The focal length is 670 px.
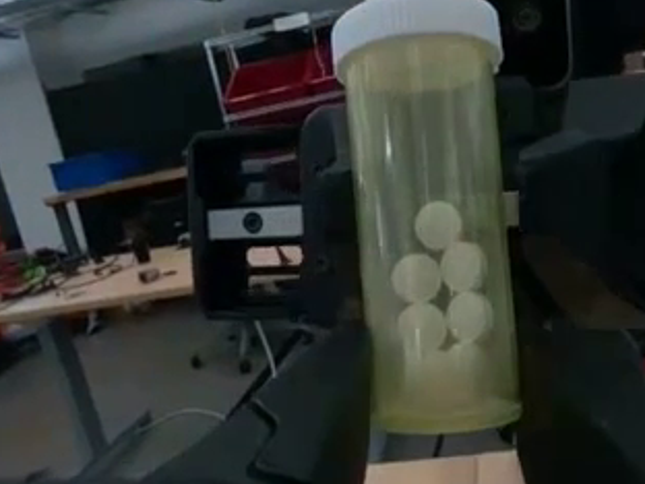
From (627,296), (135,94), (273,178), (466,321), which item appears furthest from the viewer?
(135,94)

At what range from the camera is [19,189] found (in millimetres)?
5247

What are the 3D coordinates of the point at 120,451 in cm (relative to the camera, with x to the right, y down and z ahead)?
(-81.7, 86.1, 283.0)

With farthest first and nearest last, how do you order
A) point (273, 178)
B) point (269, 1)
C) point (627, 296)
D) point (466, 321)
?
point (269, 1), point (273, 178), point (627, 296), point (466, 321)

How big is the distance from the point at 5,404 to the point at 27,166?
7.123 ft

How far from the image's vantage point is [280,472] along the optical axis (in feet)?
0.203

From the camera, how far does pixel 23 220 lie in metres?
5.249

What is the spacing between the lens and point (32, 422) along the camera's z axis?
3.354 meters

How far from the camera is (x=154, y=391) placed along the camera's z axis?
337.0cm

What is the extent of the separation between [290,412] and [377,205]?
1.51 inches

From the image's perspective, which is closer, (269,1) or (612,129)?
(612,129)

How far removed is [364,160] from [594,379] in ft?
0.154

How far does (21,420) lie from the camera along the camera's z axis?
3415 millimetres

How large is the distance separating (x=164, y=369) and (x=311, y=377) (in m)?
3.754

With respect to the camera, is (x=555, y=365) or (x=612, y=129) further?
(x=612, y=129)

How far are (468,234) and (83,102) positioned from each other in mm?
5352

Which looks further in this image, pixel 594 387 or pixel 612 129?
pixel 612 129

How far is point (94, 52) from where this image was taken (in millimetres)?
5438

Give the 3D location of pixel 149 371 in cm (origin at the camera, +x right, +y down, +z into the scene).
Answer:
(-91.4, 69.4, 370.0)

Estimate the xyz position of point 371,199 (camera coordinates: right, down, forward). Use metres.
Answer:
(0.008, -0.006, 0.103)

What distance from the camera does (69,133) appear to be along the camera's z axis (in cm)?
510.9

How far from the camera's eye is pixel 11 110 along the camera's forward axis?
5230mm

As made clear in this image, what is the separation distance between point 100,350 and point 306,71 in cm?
225.7
